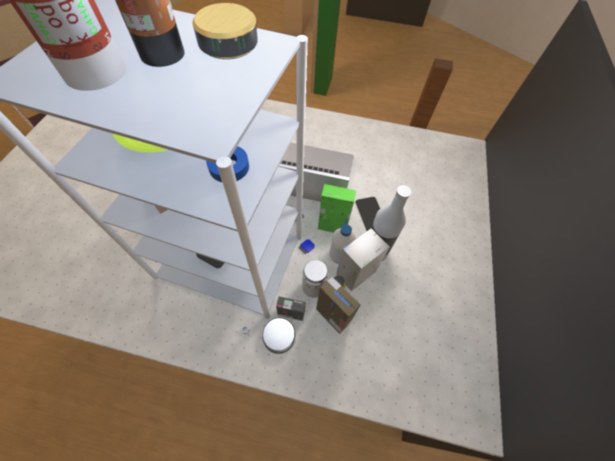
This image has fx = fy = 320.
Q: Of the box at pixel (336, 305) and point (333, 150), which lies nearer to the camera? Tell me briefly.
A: Closer: the box at pixel (336, 305)
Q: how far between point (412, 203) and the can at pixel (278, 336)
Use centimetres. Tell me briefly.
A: Around 61 cm, point to point.
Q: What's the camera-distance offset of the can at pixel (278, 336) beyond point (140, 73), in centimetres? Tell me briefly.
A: My estimate is 39 cm.
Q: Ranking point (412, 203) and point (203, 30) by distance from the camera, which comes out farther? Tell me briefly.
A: My answer is point (412, 203).
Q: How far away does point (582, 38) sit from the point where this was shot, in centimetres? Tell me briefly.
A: Maybe 78 cm.
